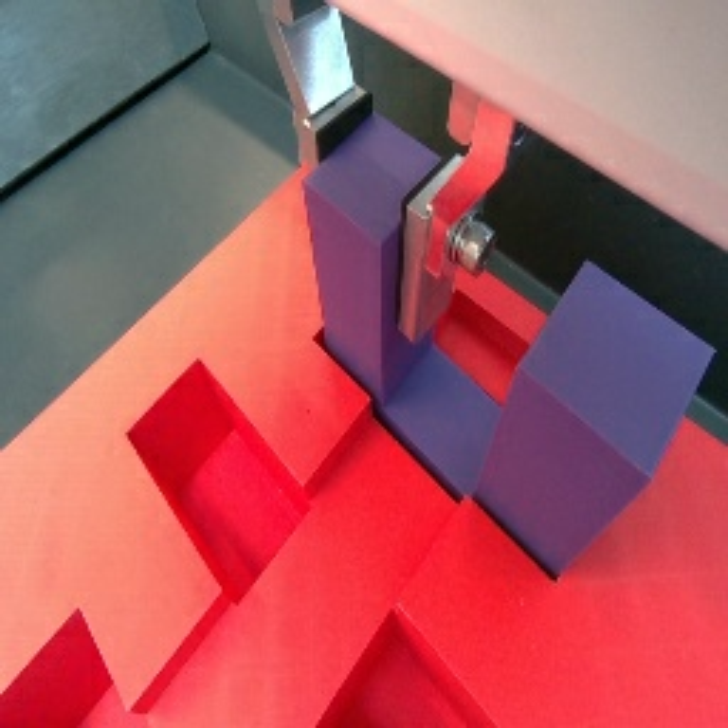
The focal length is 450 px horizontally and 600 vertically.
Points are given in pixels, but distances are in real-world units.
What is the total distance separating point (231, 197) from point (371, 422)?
190 millimetres

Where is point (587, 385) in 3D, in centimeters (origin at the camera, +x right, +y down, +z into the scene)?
(5.1, 0.4, 9.8)

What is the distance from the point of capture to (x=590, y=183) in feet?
0.672

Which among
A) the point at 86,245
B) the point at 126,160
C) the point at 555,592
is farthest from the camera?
the point at 126,160

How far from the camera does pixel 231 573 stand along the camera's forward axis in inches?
7.13

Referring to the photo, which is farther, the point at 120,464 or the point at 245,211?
the point at 245,211

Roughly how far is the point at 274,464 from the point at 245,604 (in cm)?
4.0

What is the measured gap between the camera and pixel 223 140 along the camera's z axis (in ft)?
1.074

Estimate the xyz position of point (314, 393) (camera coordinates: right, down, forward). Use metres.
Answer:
(-0.015, 0.008, 0.163)

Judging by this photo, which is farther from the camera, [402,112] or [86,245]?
[86,245]

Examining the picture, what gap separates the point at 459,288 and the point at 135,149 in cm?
27.8

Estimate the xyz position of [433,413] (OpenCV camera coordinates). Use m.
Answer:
(0.030, 0.015, 0.172)

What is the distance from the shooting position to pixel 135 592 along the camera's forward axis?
0.138 metres

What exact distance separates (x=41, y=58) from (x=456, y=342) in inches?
13.95

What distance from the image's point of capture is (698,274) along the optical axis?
0.186 metres

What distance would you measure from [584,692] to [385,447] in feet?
0.259

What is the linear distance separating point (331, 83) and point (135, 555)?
0.127 meters

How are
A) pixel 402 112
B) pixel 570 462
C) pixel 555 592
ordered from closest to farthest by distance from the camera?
pixel 570 462 < pixel 555 592 < pixel 402 112

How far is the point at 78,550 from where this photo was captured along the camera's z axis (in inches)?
5.73

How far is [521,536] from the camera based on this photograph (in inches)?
5.47

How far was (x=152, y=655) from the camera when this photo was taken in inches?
5.10

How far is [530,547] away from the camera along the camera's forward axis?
0.450 feet
